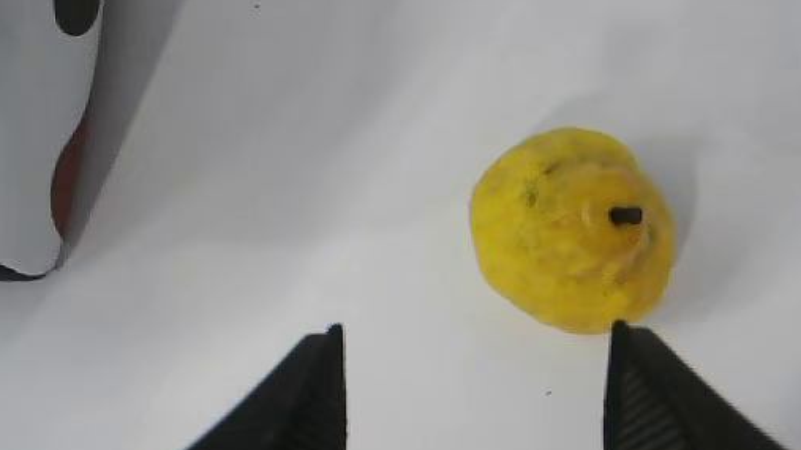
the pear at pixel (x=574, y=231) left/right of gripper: right
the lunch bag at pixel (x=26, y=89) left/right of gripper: left
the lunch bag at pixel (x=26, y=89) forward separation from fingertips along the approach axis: 17.8 centimetres
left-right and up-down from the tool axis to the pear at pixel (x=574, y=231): right 3.7 centimetres, then down 3.9 centimetres
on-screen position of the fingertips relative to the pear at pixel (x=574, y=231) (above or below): below
